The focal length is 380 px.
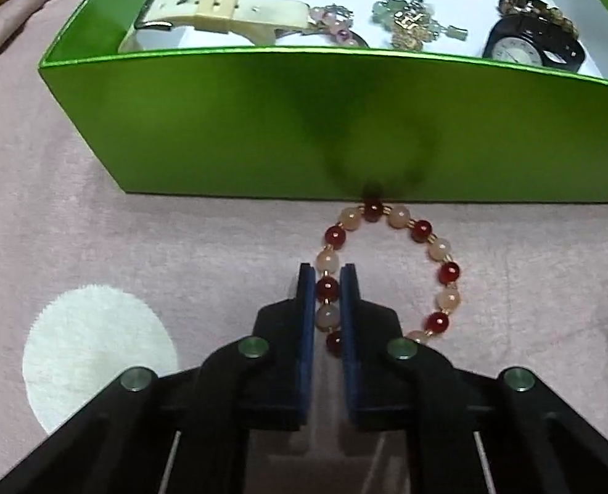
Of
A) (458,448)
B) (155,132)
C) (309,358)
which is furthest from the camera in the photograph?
(155,132)

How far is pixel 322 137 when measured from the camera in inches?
4.26

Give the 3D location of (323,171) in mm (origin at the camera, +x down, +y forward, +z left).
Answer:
(-25, 126, -7)

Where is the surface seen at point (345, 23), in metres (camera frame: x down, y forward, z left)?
(-0.119, 0.177, -0.021)

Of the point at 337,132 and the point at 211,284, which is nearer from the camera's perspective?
the point at 337,132

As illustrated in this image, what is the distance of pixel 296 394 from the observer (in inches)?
3.03

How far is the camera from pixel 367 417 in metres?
0.072

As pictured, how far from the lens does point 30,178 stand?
0.153m

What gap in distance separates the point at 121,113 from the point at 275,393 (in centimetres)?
8.9

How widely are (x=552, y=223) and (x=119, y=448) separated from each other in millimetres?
169

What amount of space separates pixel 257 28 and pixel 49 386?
157 mm

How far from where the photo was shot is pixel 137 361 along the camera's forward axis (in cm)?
12.4

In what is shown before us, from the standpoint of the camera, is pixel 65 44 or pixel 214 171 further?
pixel 214 171

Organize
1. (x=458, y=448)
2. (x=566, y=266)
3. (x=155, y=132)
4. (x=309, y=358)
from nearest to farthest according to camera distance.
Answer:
(x=458, y=448)
(x=309, y=358)
(x=155, y=132)
(x=566, y=266)

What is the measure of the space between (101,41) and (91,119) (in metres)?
0.034

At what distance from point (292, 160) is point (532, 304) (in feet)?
0.347

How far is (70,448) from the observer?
5.3 centimetres

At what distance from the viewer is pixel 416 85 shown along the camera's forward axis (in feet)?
0.281

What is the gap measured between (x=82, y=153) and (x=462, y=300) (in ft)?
0.587

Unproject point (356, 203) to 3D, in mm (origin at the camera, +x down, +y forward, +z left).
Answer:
(-17, 145, -20)

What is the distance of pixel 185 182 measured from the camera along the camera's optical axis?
5.42 inches

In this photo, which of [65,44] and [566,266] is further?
[566,266]

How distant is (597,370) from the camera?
11.4 cm
